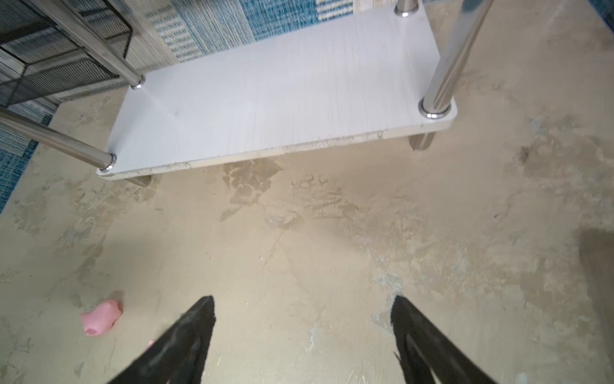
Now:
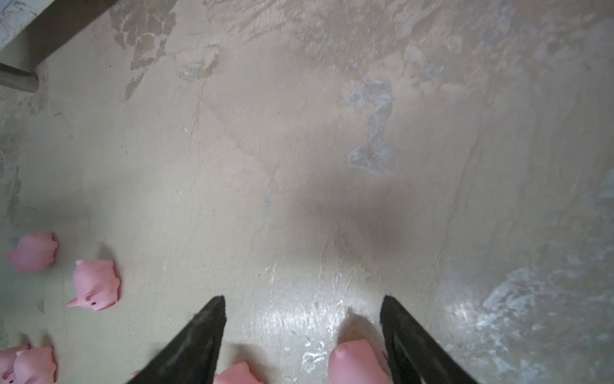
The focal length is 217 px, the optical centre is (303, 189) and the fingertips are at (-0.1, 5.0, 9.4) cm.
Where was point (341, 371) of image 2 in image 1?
out of view
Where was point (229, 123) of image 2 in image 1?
[295, 265]
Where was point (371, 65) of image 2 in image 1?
[391, 263]
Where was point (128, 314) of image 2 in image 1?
out of view
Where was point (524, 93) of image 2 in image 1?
[474, 312]
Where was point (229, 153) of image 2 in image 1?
[291, 286]
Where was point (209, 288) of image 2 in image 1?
out of view
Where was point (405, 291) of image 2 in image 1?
out of view
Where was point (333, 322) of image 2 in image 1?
out of view
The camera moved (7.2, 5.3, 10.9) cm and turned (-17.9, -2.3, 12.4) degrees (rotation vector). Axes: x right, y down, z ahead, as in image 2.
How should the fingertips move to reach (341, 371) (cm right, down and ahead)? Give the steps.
Same point in image 1: out of view, so can't triangulate
Estimated depth ≈ 12.2 cm
Right of the camera ≈ 2.1 cm
Down from the camera ≈ 9.6 cm
From the fingertips = (right, down, depth) − fingertips = (2.1, 9.6, 12.2) − (-0.1, 5.0, 9.4) = (2.2, 4.6, 2.8) cm
Would closing now pinch that exact spot? no
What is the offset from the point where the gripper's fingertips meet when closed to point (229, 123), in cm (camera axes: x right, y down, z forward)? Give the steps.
Same point in image 1: (295, 265)
Lens distortion: small
Corrected for the turn = (295, 265) rotated by (17.9, 2.3, -12.4) degrees = (312, 194)
Shift in x = 312 − 229 = 83 px
Pixels from centre = 312 − 303 = 9 px
Depth = (focal length × move right − pixels from centre × move ahead) / shift = (217 × 7.2 − 9 × 10.9) / 83 = (1562.4 − 98.1) / 83 = 1464.3 / 83 = 17.6 cm
Right of the camera ≈ -6.0 cm
Down from the camera ≈ -5.0 cm
From the fingertips = (right, down, depth) − fingertips = (-6.0, -5.0, 17.6) − (-0.1, 5.0, 9.4) = (-5.9, -10.0, 8.2) cm
Would closing now pinch that exact spot? no
